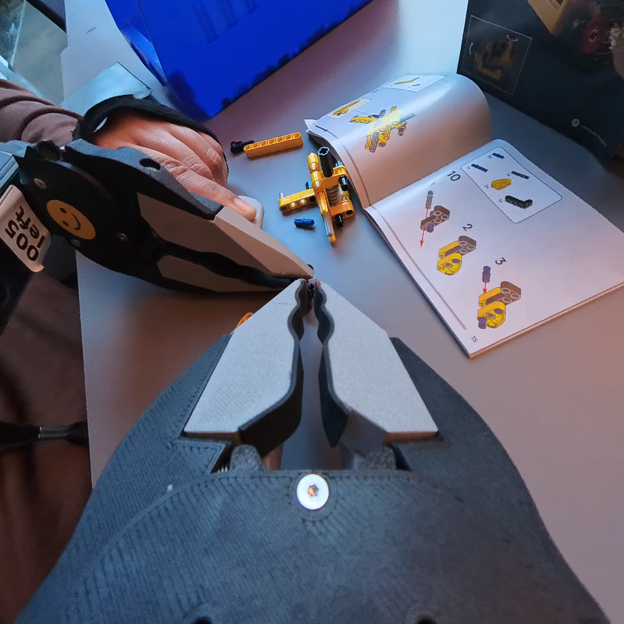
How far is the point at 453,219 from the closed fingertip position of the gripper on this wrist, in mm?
102

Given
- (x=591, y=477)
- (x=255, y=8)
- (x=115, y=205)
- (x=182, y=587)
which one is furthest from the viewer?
(x=255, y=8)

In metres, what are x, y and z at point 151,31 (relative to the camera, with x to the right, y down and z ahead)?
(-0.133, -0.232, 0.217)

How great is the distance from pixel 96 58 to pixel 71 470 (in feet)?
2.171

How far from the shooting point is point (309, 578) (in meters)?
0.040

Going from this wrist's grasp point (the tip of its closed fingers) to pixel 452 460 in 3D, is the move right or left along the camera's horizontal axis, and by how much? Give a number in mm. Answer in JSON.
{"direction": "right", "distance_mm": 32}

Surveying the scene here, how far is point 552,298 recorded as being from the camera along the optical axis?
0.450 ft

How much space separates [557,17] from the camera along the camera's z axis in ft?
0.470

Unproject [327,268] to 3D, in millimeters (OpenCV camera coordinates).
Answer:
(11, -30, 182)

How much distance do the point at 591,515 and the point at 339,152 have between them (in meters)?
0.228

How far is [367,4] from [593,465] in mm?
456

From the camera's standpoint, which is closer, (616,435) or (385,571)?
(385,571)

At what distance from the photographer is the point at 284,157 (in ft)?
0.777

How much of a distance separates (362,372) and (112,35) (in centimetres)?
77.7

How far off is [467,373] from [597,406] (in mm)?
52

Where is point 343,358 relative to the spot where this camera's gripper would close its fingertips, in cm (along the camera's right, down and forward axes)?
(1.1, 2.9, -6.7)

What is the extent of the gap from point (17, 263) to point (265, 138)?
215 millimetres

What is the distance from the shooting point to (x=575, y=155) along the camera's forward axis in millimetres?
165

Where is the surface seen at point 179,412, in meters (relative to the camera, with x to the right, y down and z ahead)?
(-0.035, 0.026, 0.068)

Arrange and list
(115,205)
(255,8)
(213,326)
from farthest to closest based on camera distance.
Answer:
(255,8), (213,326), (115,205)

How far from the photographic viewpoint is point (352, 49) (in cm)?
27.2

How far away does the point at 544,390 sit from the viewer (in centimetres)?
12.5

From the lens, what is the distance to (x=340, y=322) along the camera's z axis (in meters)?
0.103

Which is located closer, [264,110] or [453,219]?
[453,219]

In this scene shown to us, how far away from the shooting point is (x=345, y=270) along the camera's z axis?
0.583 ft

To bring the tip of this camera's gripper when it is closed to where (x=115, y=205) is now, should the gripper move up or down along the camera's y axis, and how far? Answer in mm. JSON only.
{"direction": "up", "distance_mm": 43}
